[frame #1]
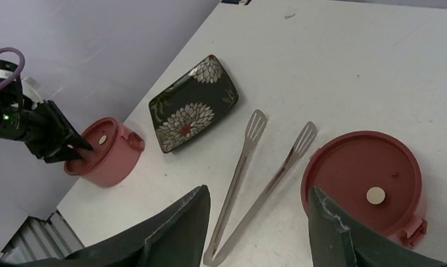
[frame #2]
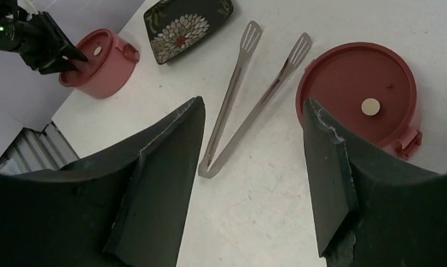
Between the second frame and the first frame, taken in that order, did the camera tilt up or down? up
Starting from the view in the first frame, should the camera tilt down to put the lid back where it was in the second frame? yes
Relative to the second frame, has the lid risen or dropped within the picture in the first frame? dropped
